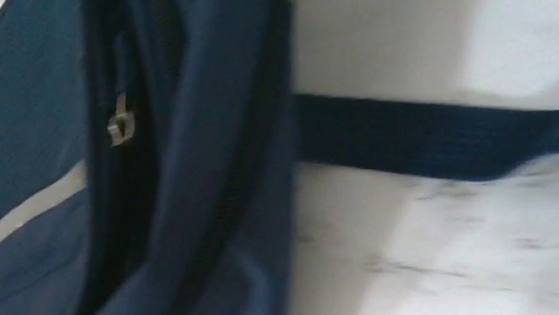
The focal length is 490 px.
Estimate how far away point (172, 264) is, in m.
0.129
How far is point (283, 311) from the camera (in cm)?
15.1
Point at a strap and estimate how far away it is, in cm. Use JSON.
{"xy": [447, 136], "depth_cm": 14.7}
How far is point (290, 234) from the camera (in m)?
0.145
